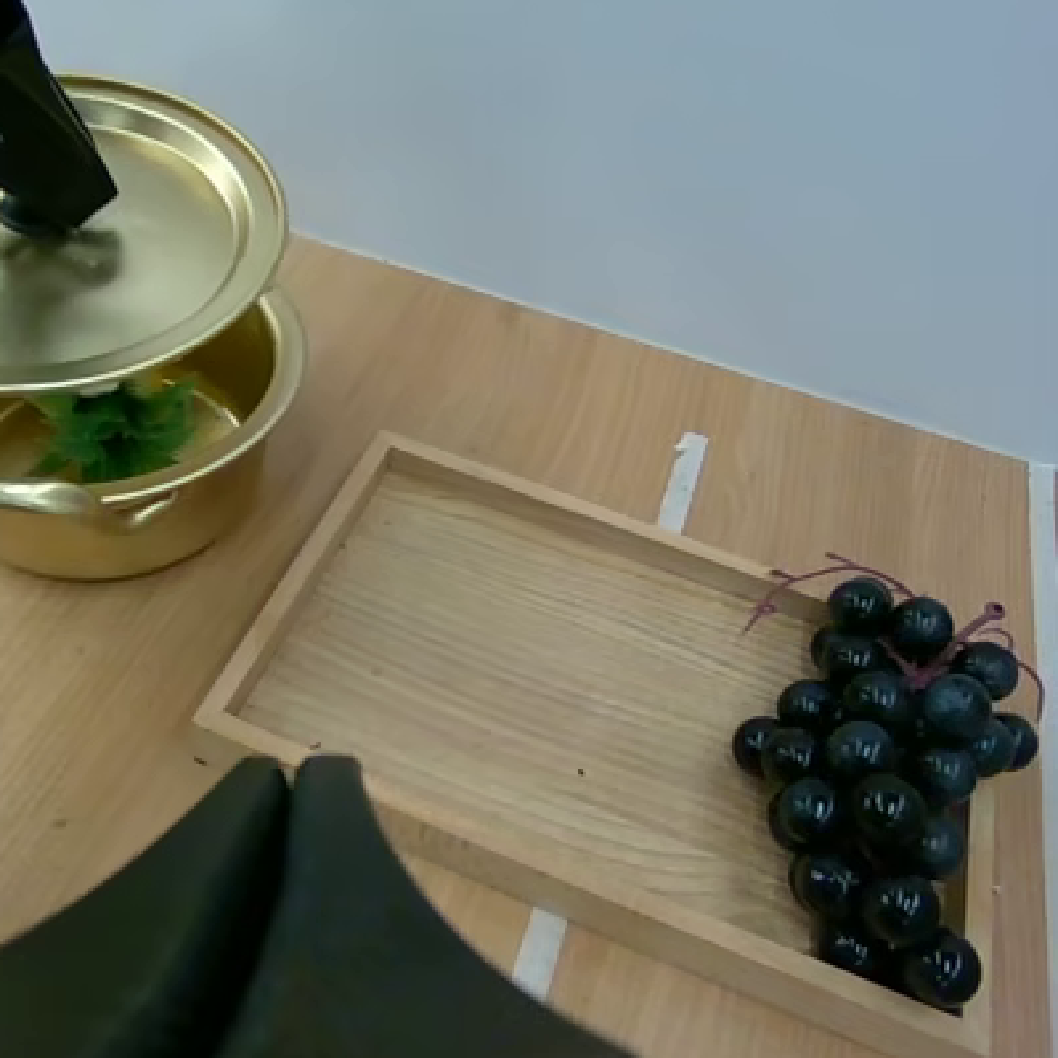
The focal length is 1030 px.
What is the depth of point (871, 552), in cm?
45.5
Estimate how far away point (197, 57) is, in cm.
52.4
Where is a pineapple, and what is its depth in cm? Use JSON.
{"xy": [120, 428], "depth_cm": 38.6}
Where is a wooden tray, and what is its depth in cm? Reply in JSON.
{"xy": [460, 648], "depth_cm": 39.1}
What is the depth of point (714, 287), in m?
0.505
